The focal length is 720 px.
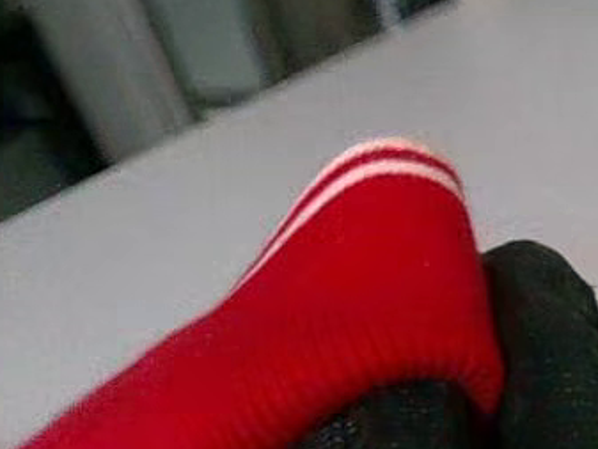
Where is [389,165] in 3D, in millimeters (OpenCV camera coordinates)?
(11, -7, 83)

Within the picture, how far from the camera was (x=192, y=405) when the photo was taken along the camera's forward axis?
0.211ft

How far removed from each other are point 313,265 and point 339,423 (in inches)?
0.67

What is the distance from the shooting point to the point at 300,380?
62 mm

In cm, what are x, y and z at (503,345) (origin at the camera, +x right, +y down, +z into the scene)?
(2.1, 1.2, 7.2)

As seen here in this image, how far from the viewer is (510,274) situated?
83 millimetres

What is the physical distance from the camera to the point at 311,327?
0.065m

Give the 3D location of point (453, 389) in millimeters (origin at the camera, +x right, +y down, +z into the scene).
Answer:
(14, 15, 63)

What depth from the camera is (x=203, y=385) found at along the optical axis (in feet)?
0.212

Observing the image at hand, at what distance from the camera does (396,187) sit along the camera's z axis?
7.8 cm

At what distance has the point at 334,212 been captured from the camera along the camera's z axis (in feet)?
0.256

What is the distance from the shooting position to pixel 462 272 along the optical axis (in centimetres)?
7.2

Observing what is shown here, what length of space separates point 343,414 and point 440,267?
19 mm

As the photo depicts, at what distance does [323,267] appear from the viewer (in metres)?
0.071

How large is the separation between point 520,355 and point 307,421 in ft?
0.072
